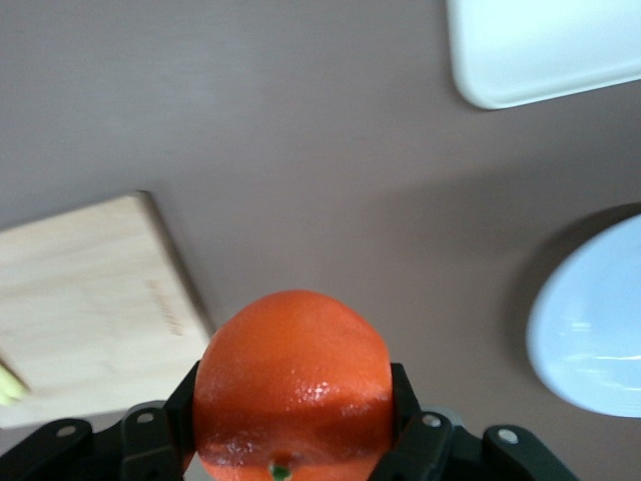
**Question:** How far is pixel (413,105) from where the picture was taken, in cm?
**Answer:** About 31 cm from the camera.

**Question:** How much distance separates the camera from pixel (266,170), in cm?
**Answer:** Maybe 34 cm.

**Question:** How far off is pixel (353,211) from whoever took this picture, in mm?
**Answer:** Somewhere near 348 mm.

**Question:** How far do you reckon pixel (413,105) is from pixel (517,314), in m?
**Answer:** ~0.22 m

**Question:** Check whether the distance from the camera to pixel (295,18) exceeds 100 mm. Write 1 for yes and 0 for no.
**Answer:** 1

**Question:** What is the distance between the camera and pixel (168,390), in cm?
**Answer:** 44 cm.

